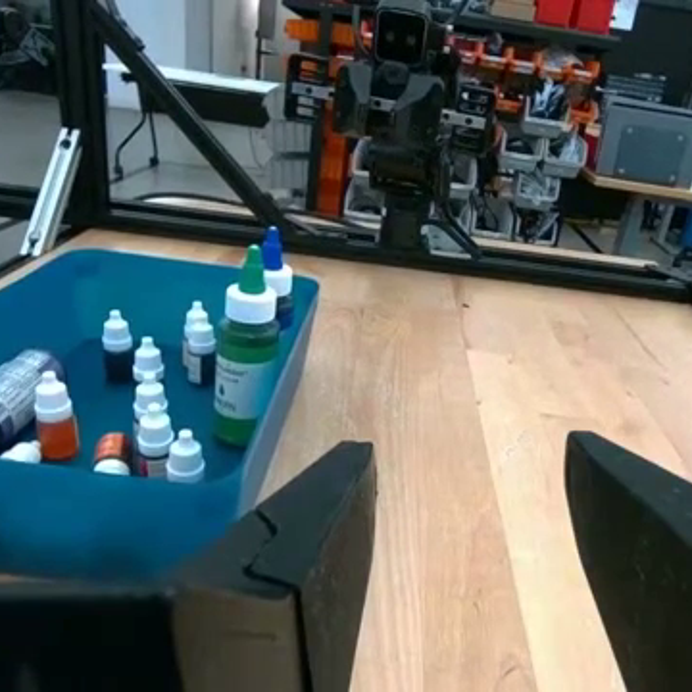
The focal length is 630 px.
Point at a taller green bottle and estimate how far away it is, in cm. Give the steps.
Pixel: (248, 329)
Edges: (240, 445), (254, 246)
Size in pixels = √((254 − 240)² + (445 − 246)²) = 199 px
Actual size ≈ 11.7 cm
Distance = focal length × actual size ÷ size in pixels = 630 × 11.7 ÷ 199 = 37.0 cm
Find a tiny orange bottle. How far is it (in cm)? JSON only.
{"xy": [52, 404], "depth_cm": 31.2}
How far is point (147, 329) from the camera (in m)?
0.45
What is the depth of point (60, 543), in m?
0.24
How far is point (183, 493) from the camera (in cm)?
23.2
